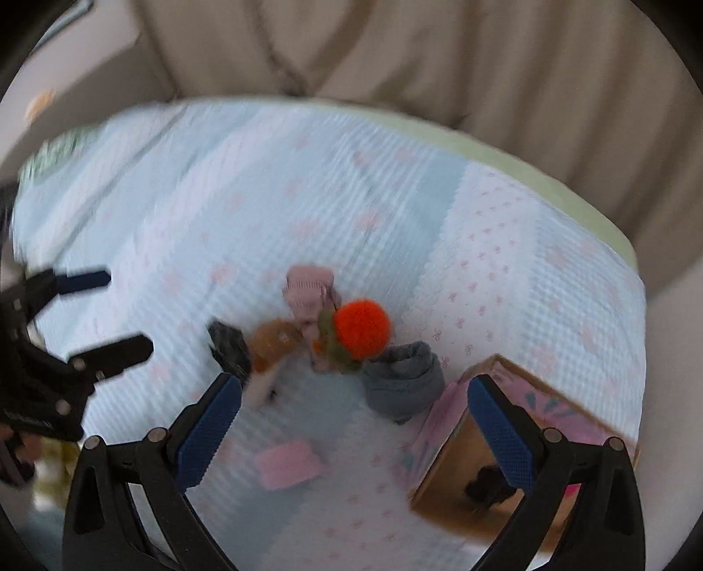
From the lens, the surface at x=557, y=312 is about 0.336 m away.
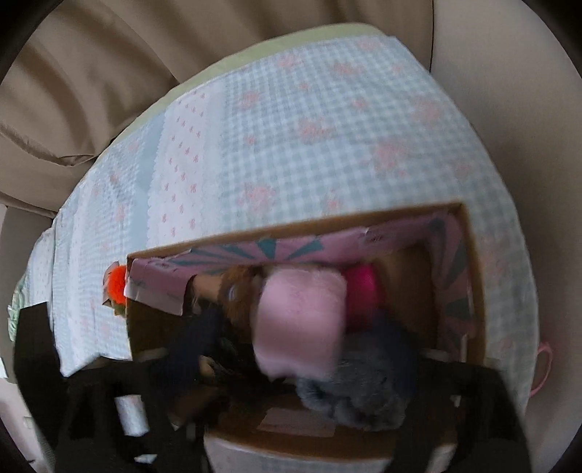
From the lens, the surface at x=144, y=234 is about 0.342 m away.
